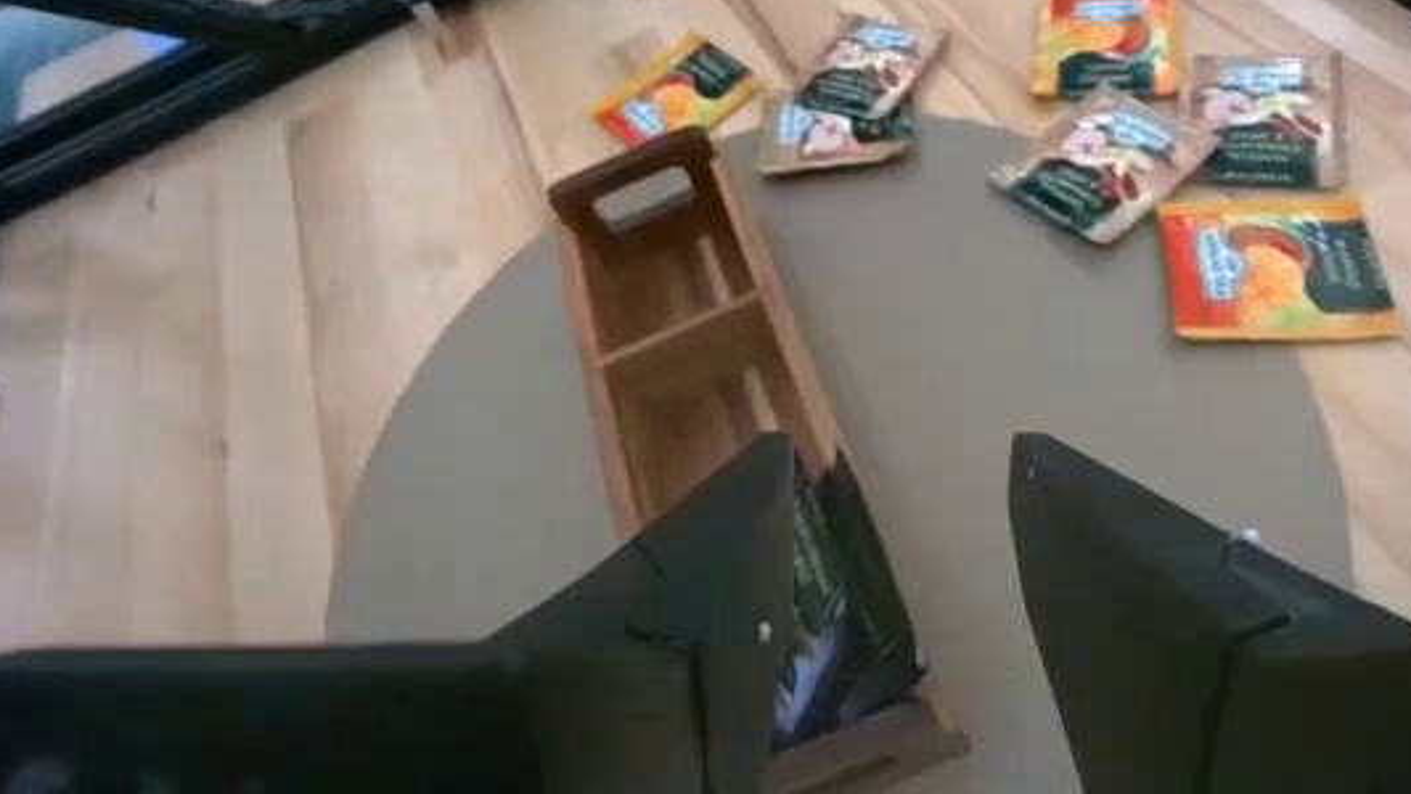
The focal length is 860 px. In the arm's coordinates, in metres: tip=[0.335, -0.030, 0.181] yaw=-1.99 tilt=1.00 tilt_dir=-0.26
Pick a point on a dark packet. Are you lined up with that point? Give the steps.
Dark packet: pixel (843, 570)
Going straight down, the gripper lands at: (1014, 735)
Offset right in the picture ≈ -0.035 m
Offset up in the picture ≈ 0.029 m
Picture right, in the arm's axes = (cos(yaw), sin(yaw)) = (cos(-1.99), sin(-1.99)) = (-0.407, -0.913)
Picture up, in the arm's axes = (-sin(yaw), cos(yaw)) = (0.913, -0.407)
Move = offset right × picture right + offset up × picture up = -0.035 × (-0.407, -0.913) + 0.029 × (0.913, -0.407) = (0.041, 0.020) m
Goal = tip + move = (0.335, -0.030) + (0.041, 0.020) = (0.376, -0.010) m
Distance to move = √(0.041² + 0.020²) = 0.046 m
Lined up (within 0.02 m)? 0.046 ≥ 0.02, so no
